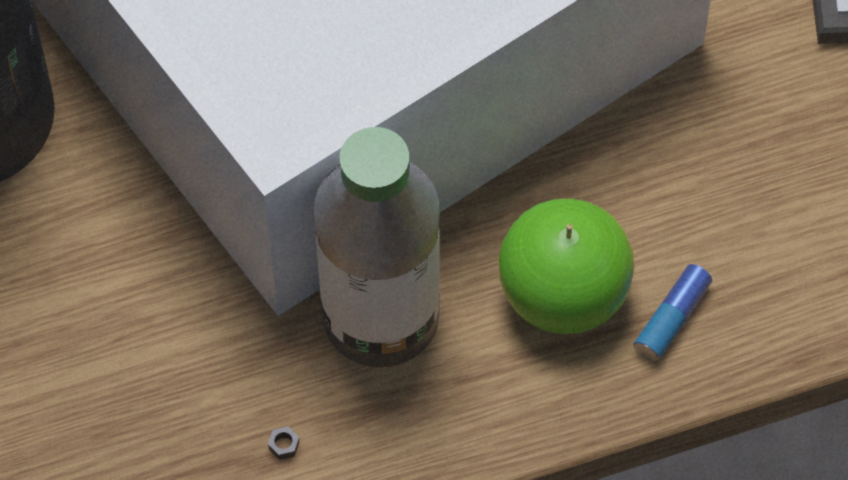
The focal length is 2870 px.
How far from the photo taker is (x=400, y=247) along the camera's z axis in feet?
4.146

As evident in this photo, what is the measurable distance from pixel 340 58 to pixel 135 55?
14.1 cm

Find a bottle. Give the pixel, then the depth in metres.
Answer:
[378,251], 1.262 metres

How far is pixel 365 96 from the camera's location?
56.17 inches

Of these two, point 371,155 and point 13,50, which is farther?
point 13,50

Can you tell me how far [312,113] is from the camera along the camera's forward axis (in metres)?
1.422

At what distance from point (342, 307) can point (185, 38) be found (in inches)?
7.92

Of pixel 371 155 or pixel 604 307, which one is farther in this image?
pixel 604 307

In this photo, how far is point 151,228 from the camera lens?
139.6 cm

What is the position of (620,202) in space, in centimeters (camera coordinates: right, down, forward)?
(9.6, -1.8, 140.1)

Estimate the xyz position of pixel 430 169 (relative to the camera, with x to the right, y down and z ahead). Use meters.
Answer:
(0.003, -0.033, 1.355)

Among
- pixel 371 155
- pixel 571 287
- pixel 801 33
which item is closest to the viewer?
pixel 371 155

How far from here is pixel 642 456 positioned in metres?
1.357

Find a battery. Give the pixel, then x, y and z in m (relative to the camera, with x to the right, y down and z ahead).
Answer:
(673,312), at (0.118, 0.034, 1.357)

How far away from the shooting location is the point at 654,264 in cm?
138.5

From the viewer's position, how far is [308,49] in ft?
4.724

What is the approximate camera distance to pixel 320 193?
4.190 feet

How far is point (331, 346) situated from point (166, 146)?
0.410ft

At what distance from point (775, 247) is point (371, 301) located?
0.215 metres
